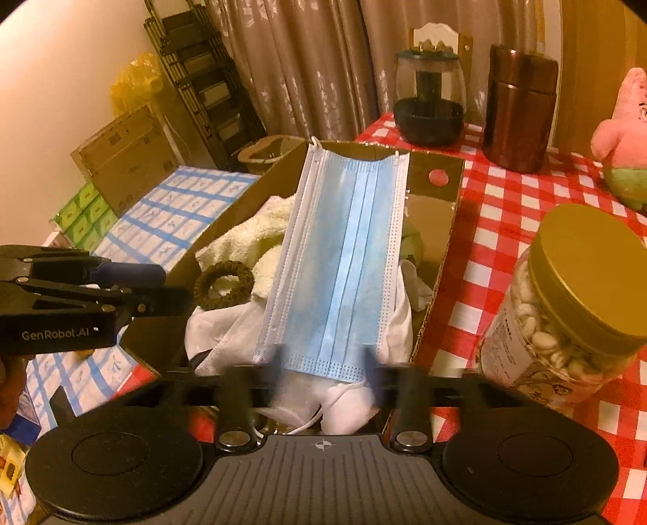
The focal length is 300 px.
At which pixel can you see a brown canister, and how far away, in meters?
(520, 107), 0.303 meters

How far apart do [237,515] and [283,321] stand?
16.8cm

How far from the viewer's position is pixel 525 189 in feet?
1.111

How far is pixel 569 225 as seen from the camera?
117 millimetres

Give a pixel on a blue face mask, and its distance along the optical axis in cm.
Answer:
(344, 259), 21.9 cm

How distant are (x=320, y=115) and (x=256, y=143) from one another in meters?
0.495

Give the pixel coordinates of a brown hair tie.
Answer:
(224, 284)

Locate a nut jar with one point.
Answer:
[566, 307]

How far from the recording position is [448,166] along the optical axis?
0.309 meters

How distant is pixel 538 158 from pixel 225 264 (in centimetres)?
45.4

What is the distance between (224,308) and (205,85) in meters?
1.973

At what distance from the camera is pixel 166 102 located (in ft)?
4.459

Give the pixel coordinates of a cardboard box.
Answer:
(449,226)

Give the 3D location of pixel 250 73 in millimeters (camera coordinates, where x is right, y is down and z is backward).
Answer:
(-467, -1347, -1604)

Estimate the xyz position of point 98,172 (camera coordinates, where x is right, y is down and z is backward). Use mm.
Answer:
(-959, -458, -973)

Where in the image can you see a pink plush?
(623, 141)

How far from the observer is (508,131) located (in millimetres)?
339

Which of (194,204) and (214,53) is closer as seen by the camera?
(194,204)

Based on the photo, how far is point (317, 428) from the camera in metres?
0.166

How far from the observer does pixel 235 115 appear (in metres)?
1.831

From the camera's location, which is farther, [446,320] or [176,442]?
[446,320]

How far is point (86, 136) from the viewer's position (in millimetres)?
1123

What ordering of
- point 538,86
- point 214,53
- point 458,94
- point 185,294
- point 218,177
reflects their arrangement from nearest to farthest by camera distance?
point 185,294 → point 538,86 → point 458,94 → point 218,177 → point 214,53
